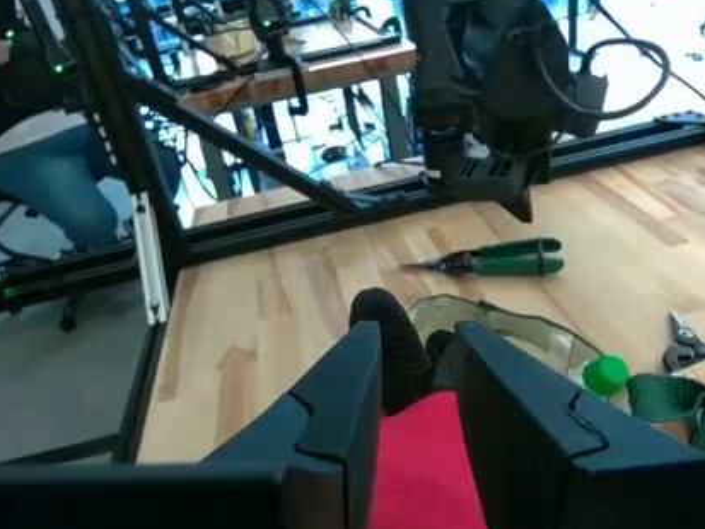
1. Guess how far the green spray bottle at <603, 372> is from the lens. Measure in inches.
8.7
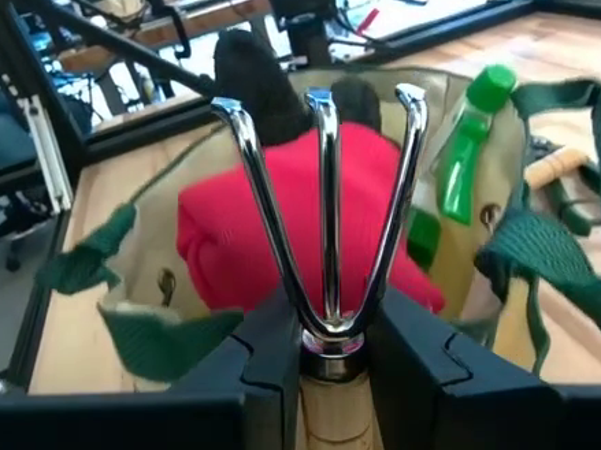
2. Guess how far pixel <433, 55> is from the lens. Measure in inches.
25.2
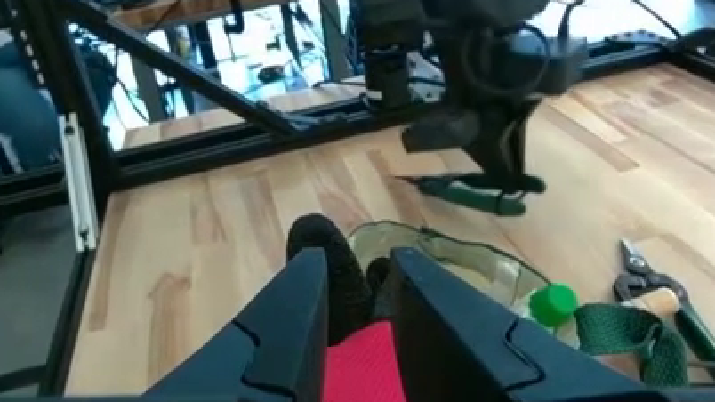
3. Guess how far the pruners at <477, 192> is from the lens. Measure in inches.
21.0
